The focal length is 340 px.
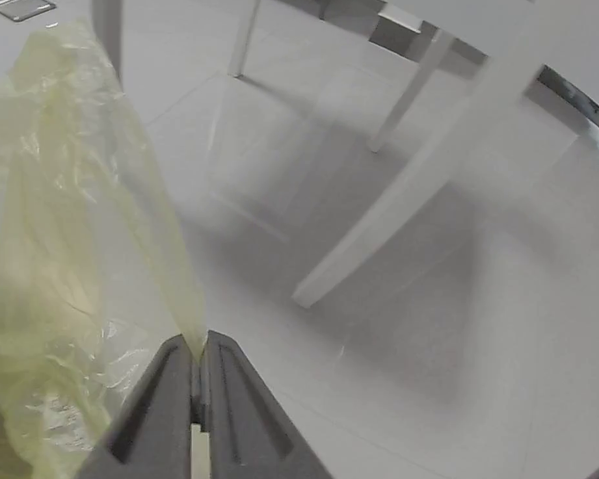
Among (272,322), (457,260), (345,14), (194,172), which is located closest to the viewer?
(272,322)

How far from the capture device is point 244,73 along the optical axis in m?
0.677

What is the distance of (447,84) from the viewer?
101.4cm

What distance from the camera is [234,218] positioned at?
478 millimetres

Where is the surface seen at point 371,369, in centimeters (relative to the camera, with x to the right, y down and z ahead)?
(9.6, 16.6, 44.4)

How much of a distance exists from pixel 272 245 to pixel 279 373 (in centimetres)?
16.9

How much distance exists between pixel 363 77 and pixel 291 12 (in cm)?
37.5

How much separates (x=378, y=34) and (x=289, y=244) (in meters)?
0.860

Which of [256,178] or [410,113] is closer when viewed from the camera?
[256,178]

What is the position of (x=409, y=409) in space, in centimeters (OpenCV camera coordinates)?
(14.8, 21.8, 43.5)

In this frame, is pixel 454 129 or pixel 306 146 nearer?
pixel 454 129

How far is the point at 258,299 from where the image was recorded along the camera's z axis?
43.2 cm

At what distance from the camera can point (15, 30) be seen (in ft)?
1.626

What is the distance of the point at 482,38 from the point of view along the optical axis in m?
0.173

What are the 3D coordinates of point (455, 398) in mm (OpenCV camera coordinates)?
(224, 223, 466)

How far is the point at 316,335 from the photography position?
43.8 centimetres

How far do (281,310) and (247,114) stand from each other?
373 mm

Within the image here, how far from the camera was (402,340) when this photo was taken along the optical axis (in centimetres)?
48.2

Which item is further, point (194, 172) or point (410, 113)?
point (410, 113)

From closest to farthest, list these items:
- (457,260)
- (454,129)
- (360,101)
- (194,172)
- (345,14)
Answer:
(454,129) → (194,172) → (457,260) → (360,101) → (345,14)

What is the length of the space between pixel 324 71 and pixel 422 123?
274mm

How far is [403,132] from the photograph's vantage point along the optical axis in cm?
75.4

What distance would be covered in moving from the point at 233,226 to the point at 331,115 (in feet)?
1.205
